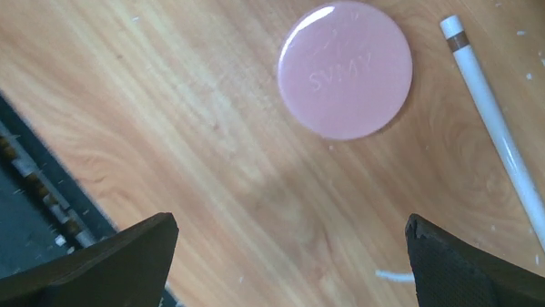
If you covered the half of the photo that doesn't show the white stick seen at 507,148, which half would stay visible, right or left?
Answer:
Right.
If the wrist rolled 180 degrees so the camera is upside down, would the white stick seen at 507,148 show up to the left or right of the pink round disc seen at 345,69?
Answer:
Left.
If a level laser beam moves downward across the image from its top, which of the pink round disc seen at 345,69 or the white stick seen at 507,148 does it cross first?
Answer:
The pink round disc.
